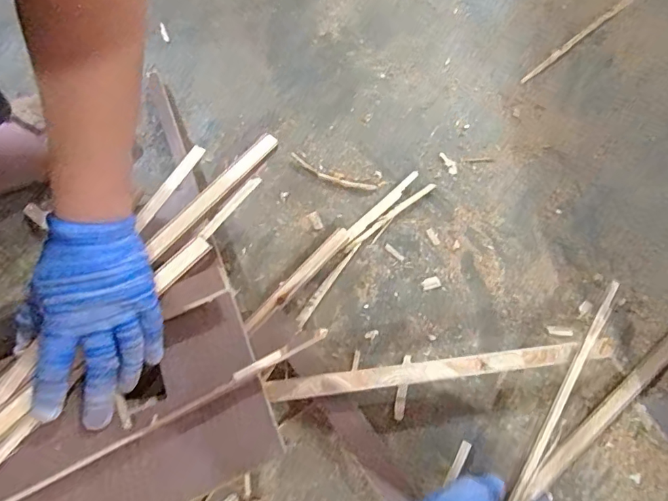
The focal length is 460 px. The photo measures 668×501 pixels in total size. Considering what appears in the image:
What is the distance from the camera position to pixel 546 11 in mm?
601

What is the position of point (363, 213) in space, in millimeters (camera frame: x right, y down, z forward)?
(35, -44, 523)

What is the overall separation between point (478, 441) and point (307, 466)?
0.548 ft

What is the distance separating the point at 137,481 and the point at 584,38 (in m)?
0.716

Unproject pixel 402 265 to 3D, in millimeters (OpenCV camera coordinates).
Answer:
(78, 16, 512)

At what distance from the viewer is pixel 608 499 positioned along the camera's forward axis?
443mm

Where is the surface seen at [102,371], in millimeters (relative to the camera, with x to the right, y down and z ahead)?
(-176, 90, 376)

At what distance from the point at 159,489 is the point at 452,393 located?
0.889ft

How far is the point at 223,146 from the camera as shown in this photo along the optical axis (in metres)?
0.568

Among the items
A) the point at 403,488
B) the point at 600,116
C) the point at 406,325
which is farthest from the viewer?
the point at 600,116

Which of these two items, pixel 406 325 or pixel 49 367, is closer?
pixel 49 367

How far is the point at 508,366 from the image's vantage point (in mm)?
430

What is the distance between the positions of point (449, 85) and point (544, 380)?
1.218 ft

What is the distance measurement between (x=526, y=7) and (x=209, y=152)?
0.485m

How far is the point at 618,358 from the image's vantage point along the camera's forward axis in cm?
47.4

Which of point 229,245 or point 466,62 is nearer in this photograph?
point 229,245

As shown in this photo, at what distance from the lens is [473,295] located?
49.8cm

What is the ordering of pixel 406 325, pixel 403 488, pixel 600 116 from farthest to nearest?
1. pixel 600 116
2. pixel 406 325
3. pixel 403 488

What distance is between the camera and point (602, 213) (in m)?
0.518

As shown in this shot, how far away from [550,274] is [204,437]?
381 mm

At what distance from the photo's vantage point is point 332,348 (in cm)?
48.9

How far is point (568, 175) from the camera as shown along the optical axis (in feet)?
1.735

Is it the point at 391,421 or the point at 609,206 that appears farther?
the point at 609,206
